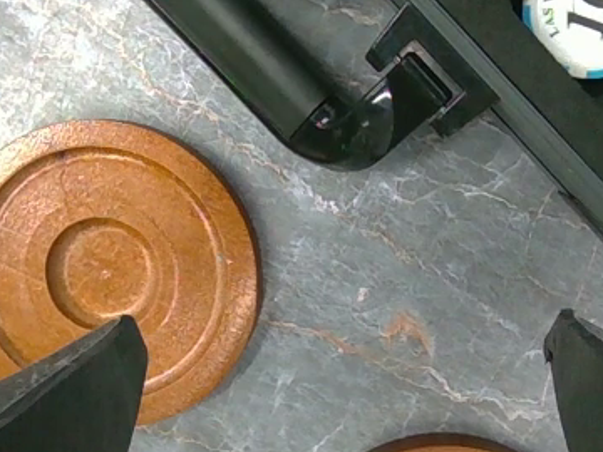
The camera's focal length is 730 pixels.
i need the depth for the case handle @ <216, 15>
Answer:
229 millimetres.
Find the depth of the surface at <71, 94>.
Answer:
259 millimetres.
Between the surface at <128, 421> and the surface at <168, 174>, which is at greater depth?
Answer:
The surface at <168, 174>.
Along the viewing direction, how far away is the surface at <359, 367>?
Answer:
263 millimetres.
